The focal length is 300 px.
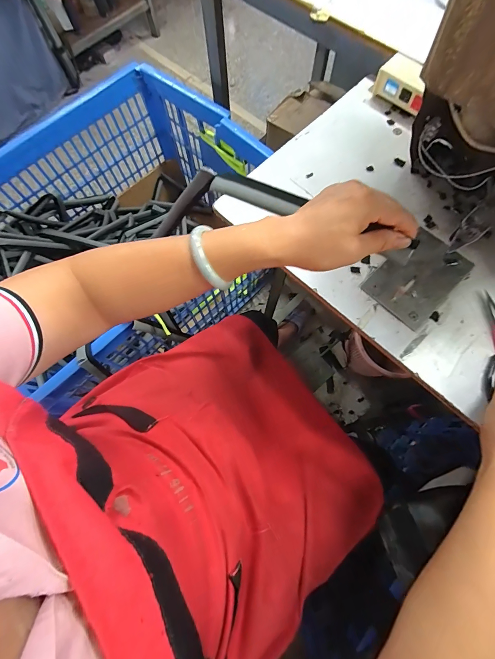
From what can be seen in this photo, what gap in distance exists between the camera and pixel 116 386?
504mm

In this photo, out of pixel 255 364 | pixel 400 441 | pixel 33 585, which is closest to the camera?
pixel 33 585

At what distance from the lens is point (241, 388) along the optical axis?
0.57 metres

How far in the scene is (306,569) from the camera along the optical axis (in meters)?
0.42

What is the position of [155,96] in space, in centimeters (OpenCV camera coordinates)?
(-28.2, -71.5, 91.0)

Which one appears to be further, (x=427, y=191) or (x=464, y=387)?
(x=427, y=191)

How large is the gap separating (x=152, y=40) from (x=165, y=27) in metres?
0.11

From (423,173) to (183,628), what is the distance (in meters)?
0.64

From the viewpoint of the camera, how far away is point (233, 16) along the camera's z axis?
5.162 ft

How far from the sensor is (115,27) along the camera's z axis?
1.45 m

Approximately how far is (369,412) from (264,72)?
5.686 feet

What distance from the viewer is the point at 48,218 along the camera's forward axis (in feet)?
3.08

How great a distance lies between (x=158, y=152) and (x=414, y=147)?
928mm

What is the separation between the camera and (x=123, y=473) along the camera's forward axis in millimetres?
324

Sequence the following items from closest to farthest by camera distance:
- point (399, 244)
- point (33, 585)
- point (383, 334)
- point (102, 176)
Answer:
point (33, 585) < point (399, 244) < point (383, 334) < point (102, 176)

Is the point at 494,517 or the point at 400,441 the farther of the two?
the point at 400,441

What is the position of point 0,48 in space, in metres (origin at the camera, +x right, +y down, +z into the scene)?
(-0.976, -1.110, 1.174)

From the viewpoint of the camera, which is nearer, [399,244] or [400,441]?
[399,244]

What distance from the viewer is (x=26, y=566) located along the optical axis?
17.2 centimetres

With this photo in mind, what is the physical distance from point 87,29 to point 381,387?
80.71 inches

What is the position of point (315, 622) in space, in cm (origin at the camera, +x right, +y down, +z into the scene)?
(13.6, 58.9, 59.6)

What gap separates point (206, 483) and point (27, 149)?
0.97m

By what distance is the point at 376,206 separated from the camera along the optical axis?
0.26 metres
